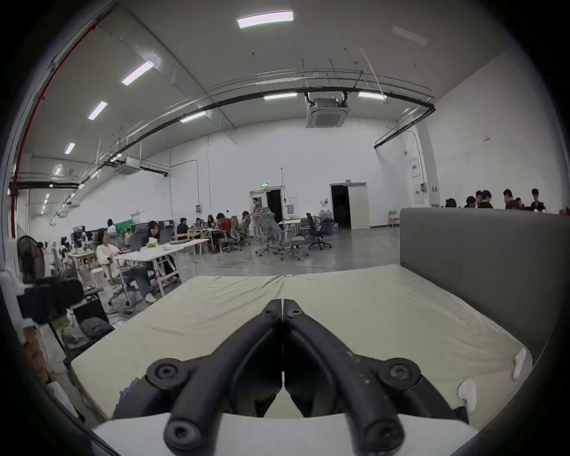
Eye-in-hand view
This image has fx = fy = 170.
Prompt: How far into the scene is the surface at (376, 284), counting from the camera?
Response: About 1.04 m.

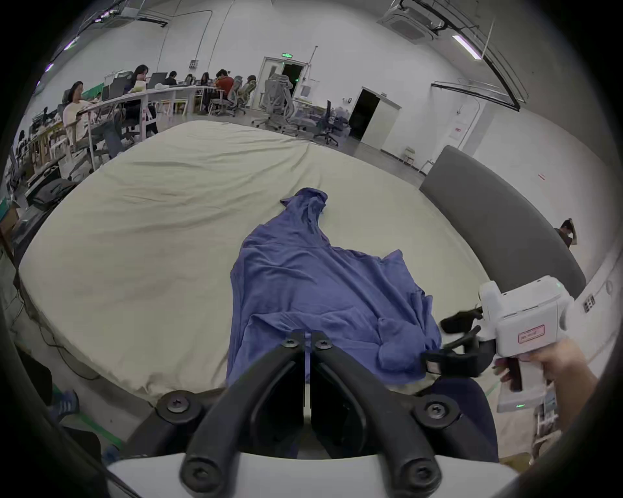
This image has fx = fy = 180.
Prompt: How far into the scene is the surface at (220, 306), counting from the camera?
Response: About 0.27 m.

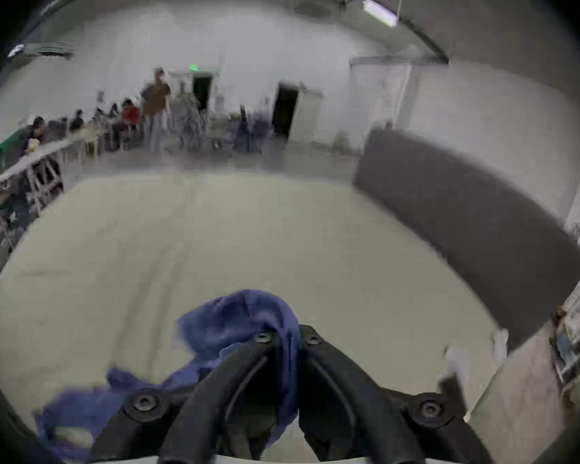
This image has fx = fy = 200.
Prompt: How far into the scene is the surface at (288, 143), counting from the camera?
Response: About 5.19 m.

